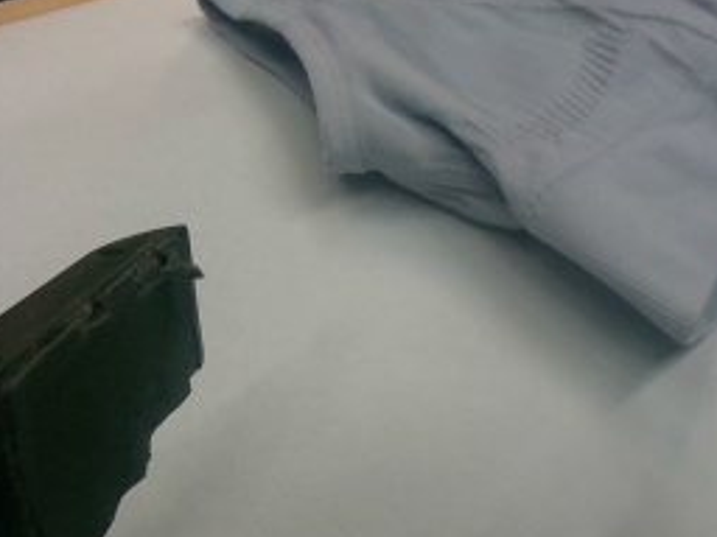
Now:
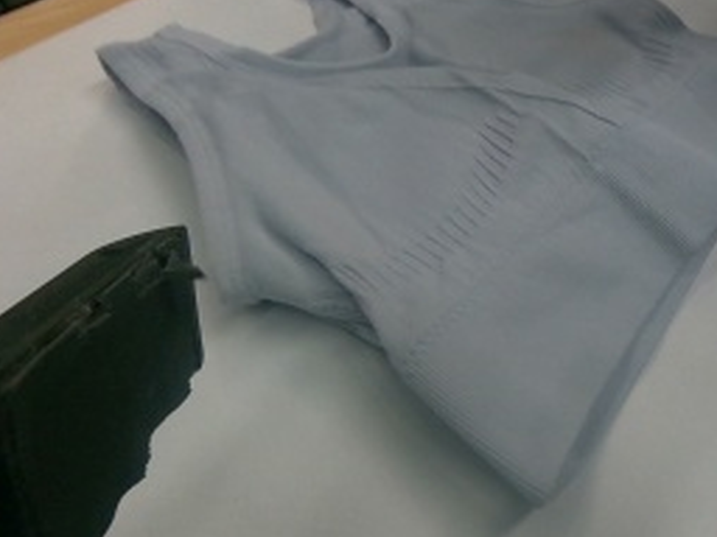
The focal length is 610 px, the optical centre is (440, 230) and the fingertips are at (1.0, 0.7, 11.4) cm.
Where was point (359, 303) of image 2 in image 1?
[478, 155]
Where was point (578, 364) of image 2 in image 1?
[701, 238]
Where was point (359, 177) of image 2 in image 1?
[467, 70]
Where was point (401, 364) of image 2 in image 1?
[526, 207]
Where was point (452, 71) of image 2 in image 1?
out of view
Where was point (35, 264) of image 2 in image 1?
[125, 149]
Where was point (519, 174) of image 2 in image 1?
[625, 80]
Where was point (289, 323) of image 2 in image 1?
[391, 202]
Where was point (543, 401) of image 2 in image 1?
[674, 254]
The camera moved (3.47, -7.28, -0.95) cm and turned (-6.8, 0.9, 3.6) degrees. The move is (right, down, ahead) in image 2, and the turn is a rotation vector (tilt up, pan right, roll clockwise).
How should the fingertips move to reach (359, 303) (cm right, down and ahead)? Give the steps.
Match in image 1: (478, 155)
Lens distortion: small
With the camera's turn undone = (478, 155) rotated by (6.8, -0.9, -3.6) degrees = (462, 78)
Disparity in y = 78 - 303 = -225 px
Pixels from centre = 78 - 230 = -152 px
Depth = (focal length * move down - pixels from centre * move ahead) / disparity = (610 * (-7.28) - (-152) * (-0.95)) / (-225) = (-4440.8 - 144.4) / (-225) = -4585.2 / (-225) = 20.4 cm
Right of the camera = (x - centre x) * depth / focal length = (359 - 440) * 20.4 / 610 = -2.7 cm
Down from the camera = (y - centre y) * depth / focal length = (303 - 230) * 20.4 / 610 = 2.4 cm
From the fingertips = (right, down, depth) - fingertips = (-2.7, 2.4, 20.4) - (1.0, 0.7, 11.4) = (-3.7, 1.7, 9.0) cm
Is that point where the fingertips would close? no
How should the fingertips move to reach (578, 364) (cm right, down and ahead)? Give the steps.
Match in image 1: (701, 238)
Lens distortion: small
With the camera's turn undone = (701, 238) rotated by (6.8, -0.9, -3.6) degrees = (689, 149)
Disparity in y = 149 - 364 = -215 px
Pixels from centre = 149 - 230 = -81 px
Depth = (focal length * move down - pixels from centre * move ahead) / disparity = (610 * (-7.28) - (-81) * (-0.95)) / (-215) = (-4440.8 - 76.95) / (-215) = -4517.75 / (-215) = 21.0 cm
Right of the camera = (x - centre x) * depth / focal length = (578 - 440) * 21.0 / 610 = 4.8 cm
Down from the camera = (y - centre y) * depth / focal length = (364 - 230) * 21.0 / 610 = 4.6 cm
From the fingertips = (right, down, depth) - fingertips = (4.8, 4.6, 21.0) - (1.0, 0.7, 11.4) = (3.8, 3.9, 9.6) cm
Is that point where the fingertips would close? no
